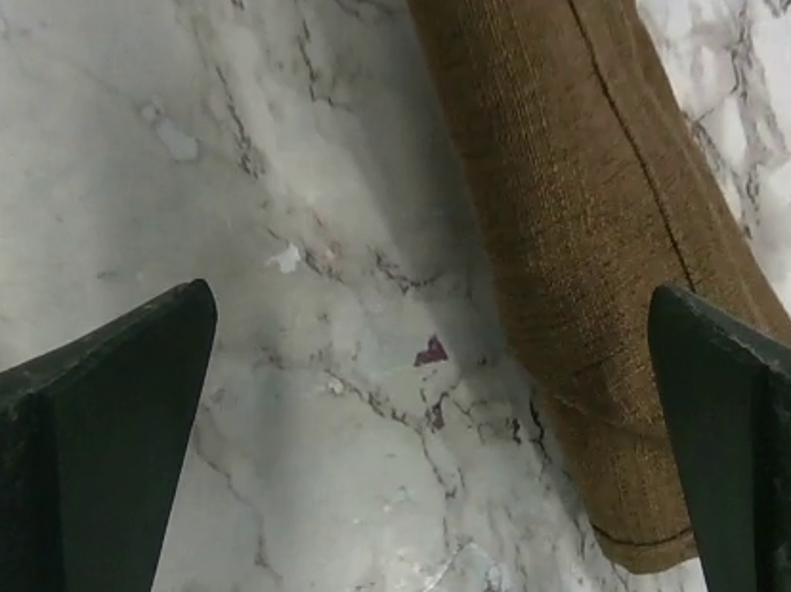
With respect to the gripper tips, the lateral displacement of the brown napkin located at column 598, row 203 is 4cm to the right.
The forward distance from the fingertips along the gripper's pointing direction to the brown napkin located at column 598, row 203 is 3cm.
